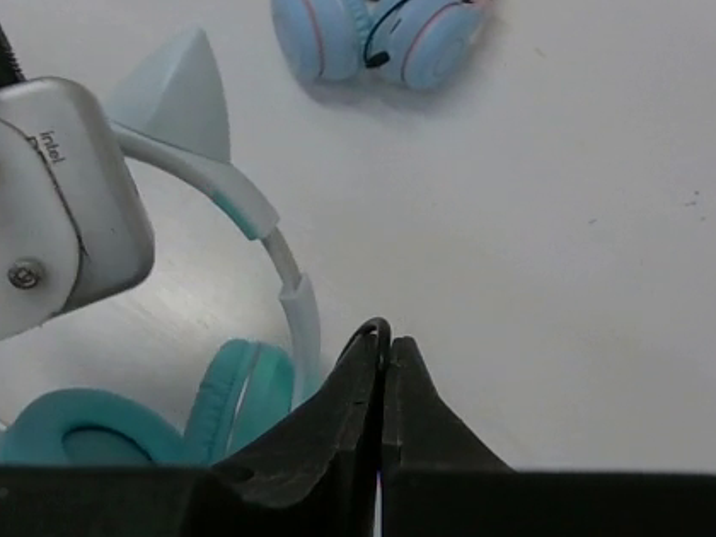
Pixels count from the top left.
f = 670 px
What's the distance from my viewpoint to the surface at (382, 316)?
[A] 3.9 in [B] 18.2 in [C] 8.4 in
[B]
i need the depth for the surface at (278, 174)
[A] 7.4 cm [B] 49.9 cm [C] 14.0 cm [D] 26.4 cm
[B]
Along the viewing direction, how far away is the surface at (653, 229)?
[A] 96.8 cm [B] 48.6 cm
[B]
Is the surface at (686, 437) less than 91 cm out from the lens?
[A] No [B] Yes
[B]
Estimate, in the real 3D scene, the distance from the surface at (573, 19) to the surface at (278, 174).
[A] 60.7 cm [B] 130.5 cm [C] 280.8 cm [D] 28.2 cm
[D]
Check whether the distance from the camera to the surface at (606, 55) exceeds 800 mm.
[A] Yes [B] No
[B]
